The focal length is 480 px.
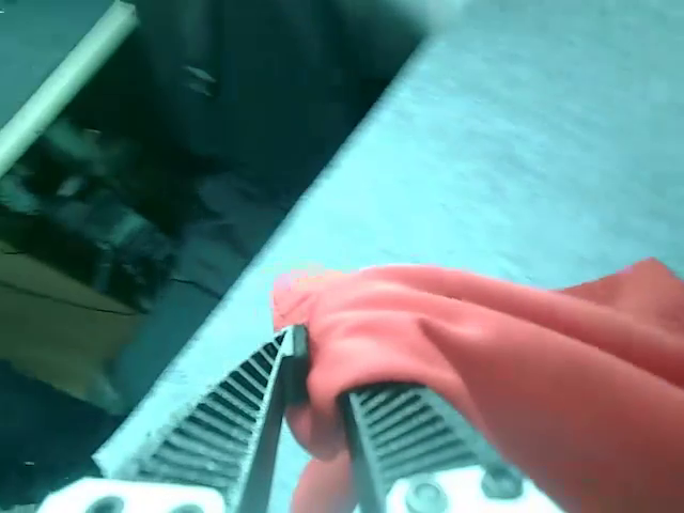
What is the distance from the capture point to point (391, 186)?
0.41 meters

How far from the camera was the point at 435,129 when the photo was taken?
41.4 centimetres

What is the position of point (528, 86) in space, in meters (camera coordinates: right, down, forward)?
(0.153, -0.140, 0.394)

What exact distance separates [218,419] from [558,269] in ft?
0.92

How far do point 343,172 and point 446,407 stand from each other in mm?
357

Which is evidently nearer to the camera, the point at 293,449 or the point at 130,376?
the point at 293,449

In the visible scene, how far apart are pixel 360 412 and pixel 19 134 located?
87.9 centimetres

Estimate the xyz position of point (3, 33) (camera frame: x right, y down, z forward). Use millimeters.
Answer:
(-669, -445, 950)

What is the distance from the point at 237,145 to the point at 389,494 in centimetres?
79.6

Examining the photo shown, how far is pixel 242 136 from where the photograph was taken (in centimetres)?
78.5

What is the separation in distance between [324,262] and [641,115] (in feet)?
0.84

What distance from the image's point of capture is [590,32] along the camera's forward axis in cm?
39.3

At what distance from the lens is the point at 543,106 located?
1.245 ft

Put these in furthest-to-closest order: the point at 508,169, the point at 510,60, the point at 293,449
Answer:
the point at 510,60, the point at 508,169, the point at 293,449

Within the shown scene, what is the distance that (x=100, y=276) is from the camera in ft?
4.04

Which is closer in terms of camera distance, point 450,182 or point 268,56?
point 450,182

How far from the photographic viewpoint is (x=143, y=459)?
0.08 m

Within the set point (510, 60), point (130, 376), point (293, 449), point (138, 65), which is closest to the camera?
point (293, 449)

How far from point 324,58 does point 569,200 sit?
35.2 centimetres

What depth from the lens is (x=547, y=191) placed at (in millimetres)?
345

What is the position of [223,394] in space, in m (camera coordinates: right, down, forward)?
(-0.024, 0.029, 0.101)

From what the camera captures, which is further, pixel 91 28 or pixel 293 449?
pixel 91 28

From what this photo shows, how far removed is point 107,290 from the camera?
1227 millimetres
